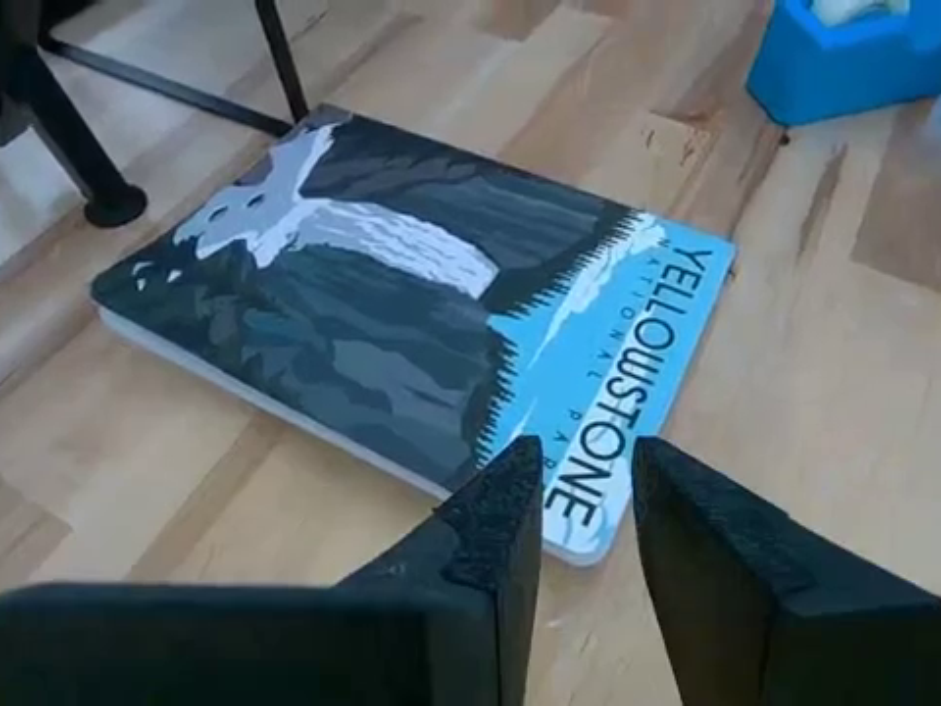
The sideways correction needed to align the end effector with the Yellowstone book located at 410,322 is 50 mm left.
Looking down the gripper's axis, the fingertips are behind the Yellowstone book located at 410,322 by 135 mm.
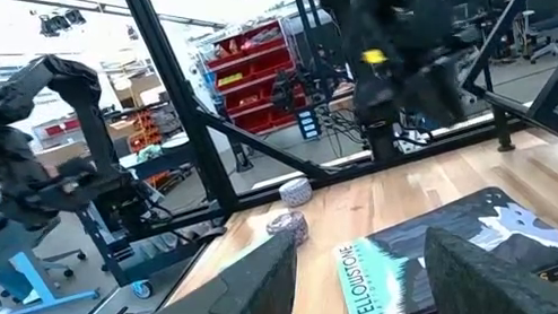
The sideways correction needed to align the end effector with the book located at 404,262 is 66 mm right.
Looking down the gripper's axis, the fingertips are behind the book located at 404,262 by 234 mm.
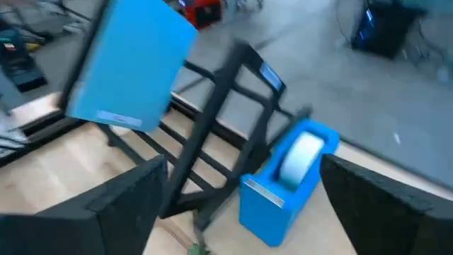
The sideways correction needed to align the end effector with the blue tape dispenser located at 287,180 is 44 mm right.
Looking down the gripper's axis, the fingertips are behind the blue tape dispenser located at 287,180 by 79 mm.
